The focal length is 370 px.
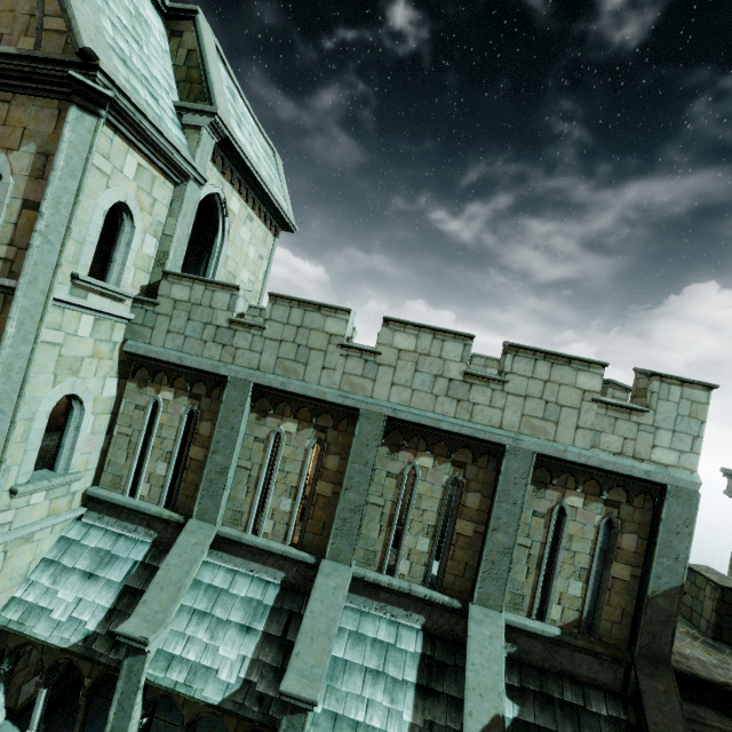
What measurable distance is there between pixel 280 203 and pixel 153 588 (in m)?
12.7

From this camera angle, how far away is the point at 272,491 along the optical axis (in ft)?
27.8

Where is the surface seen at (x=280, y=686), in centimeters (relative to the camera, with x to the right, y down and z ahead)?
(-147, 553, 630)

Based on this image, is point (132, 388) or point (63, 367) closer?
point (63, 367)

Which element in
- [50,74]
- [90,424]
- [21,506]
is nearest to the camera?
[50,74]

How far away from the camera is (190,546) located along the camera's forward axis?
7.99 meters

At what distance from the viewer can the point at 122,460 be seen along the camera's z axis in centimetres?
897

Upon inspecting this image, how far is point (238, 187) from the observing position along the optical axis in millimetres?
12359

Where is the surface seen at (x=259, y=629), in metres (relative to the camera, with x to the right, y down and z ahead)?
(-2.20, 5.43, 7.54)

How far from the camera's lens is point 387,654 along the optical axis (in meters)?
7.38

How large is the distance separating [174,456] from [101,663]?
402cm

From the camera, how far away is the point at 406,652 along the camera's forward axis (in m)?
7.43

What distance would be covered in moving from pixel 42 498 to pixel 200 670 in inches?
193

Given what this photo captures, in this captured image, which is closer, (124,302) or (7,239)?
(7,239)

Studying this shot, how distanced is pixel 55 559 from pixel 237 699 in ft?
16.7

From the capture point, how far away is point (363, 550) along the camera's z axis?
8.15m

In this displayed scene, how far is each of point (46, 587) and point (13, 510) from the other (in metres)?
1.93

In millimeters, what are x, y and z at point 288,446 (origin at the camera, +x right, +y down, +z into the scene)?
(-1800, 1880, 8531)

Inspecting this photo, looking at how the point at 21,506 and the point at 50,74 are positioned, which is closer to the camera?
the point at 50,74

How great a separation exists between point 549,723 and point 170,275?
40.4 ft

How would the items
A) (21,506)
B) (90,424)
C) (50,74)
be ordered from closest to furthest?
(50,74) → (21,506) → (90,424)

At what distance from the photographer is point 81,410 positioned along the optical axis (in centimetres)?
833

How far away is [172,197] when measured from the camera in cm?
954
